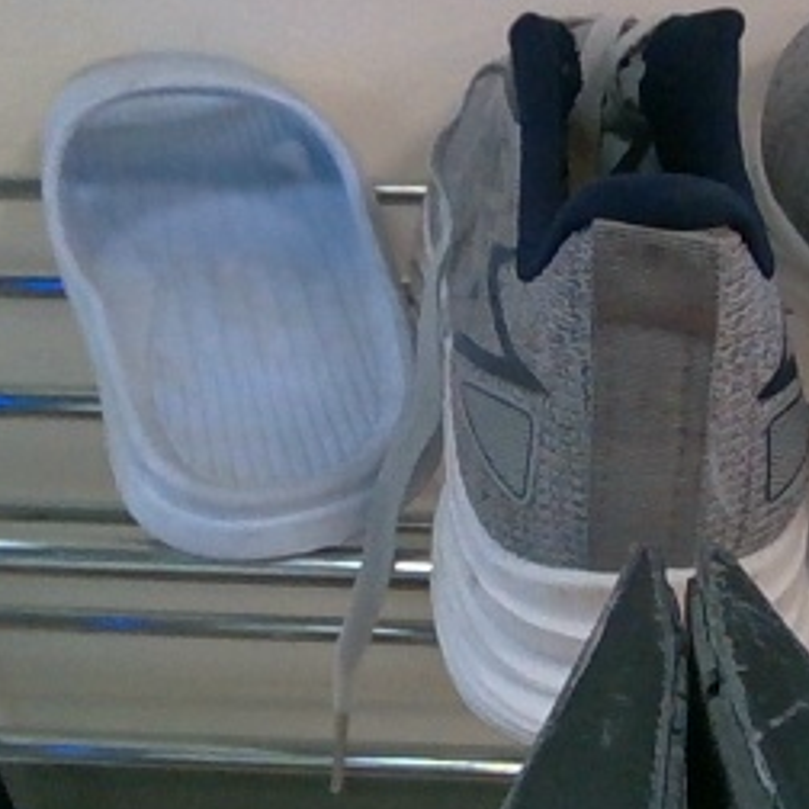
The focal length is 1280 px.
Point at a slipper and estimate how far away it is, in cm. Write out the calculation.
Pixel: (232, 296)
Edges: (87, 339), (388, 258)
Apparent size = √((388 − 87)² + (339 − 258)²) = 312 px
Physical size ≈ 8.4 cm
Distance from the camera = focal length × physical size / apparent size = 1280 × 8.4 / 312 = 34.5 cm
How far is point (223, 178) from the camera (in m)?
0.410
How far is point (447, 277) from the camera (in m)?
0.295
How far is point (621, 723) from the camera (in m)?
0.076
